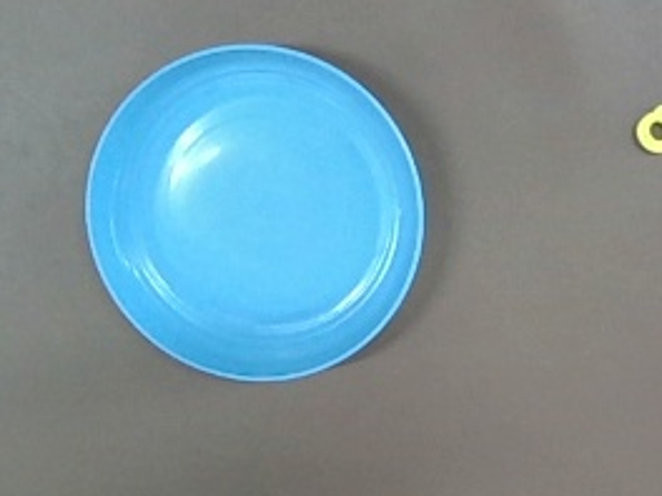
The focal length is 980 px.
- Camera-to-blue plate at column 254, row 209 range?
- Around 60.3 cm.
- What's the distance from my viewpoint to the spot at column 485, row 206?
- 58.1 cm.
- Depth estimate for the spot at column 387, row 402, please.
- Roughly 61.1 cm from the viewpoint.
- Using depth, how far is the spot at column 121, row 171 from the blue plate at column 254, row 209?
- Roughly 7.9 cm in a straight line.
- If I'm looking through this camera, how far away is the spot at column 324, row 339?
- 59.8 cm, roughly.
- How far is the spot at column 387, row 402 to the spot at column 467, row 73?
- 20.8 cm
